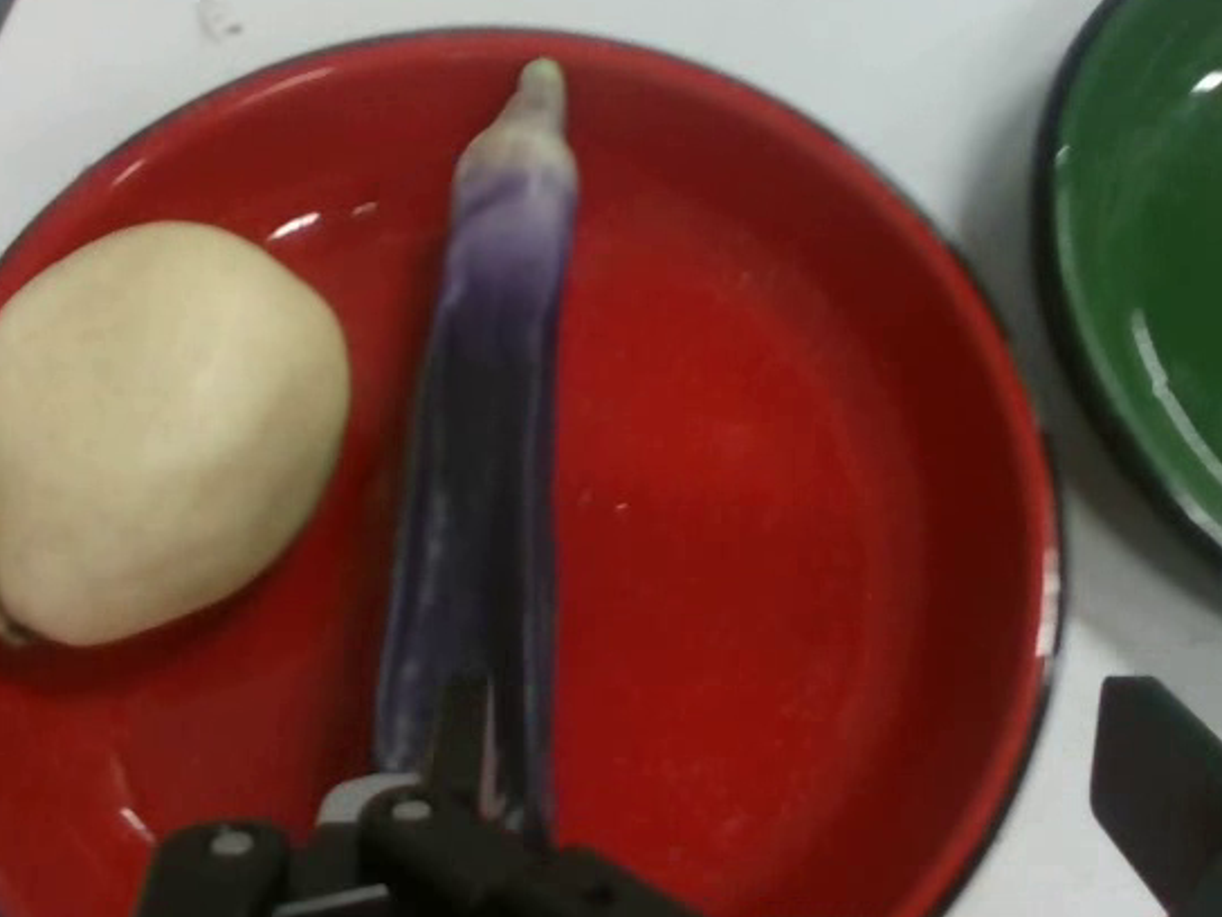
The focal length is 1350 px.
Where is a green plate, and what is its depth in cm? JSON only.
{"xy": [1189, 225], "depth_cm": 33.2}
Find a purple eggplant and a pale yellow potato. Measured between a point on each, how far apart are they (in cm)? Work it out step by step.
Purple eggplant: at (481, 473), depth: about 27.7 cm
Pale yellow potato: at (144, 437), depth: about 25.7 cm
Offset across the image: about 6.3 cm
Depth offset = 27.7 - 25.7 = 2.0 cm
Distance = sqrt(offset across the image^2 + depth offset^2) = sqrt(6.3^2 + 2.0^2) = 6.6 cm
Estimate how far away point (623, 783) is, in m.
0.29
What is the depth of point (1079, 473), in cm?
31.3
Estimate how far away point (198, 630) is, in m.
0.31
